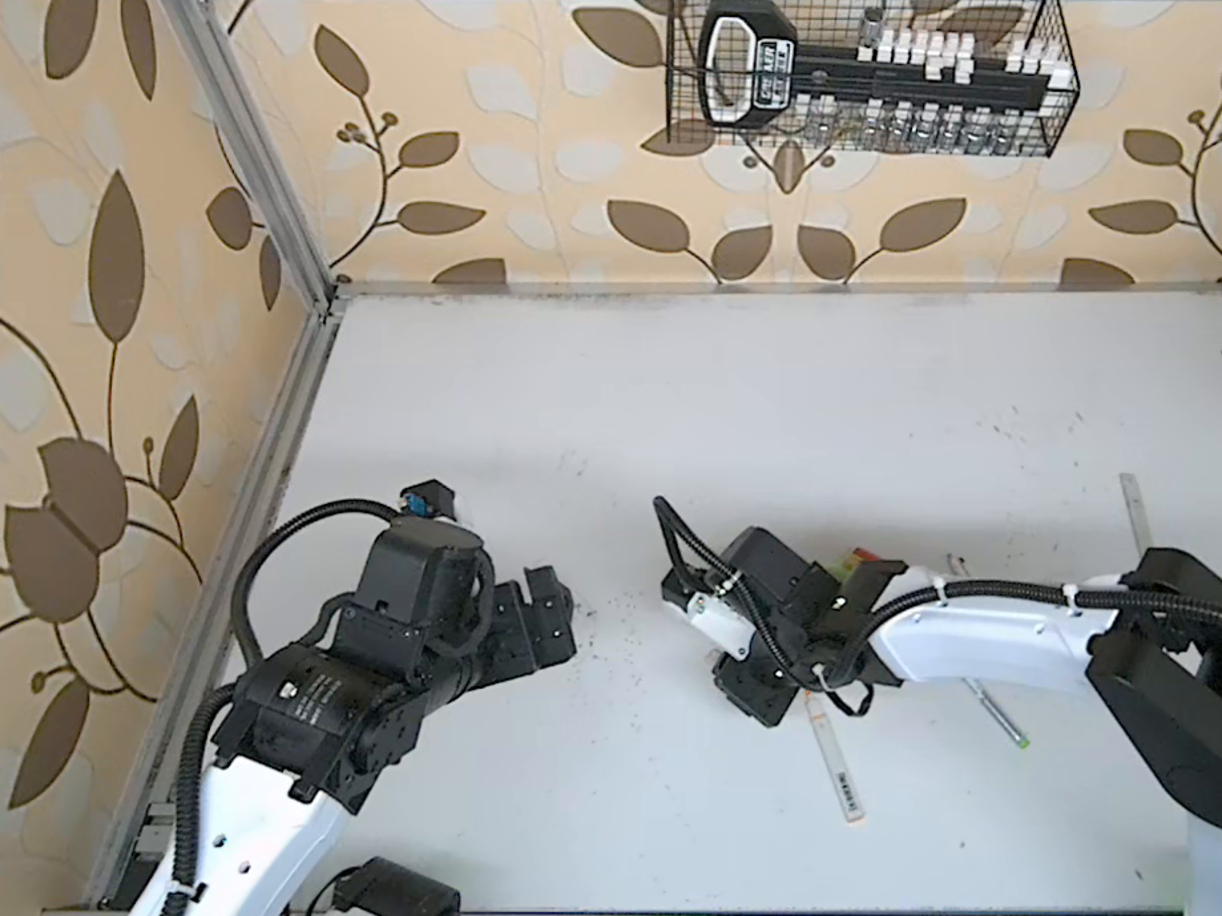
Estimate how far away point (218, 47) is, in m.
1.02
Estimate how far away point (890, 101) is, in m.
0.88
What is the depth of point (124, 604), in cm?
89.3
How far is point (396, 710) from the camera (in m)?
0.52
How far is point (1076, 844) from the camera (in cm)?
82.1
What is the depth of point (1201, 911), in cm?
62.4
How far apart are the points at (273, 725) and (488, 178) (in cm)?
79.0
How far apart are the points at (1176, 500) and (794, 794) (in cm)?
51.0
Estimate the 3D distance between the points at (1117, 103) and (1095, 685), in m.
0.77
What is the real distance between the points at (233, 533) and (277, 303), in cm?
29.6
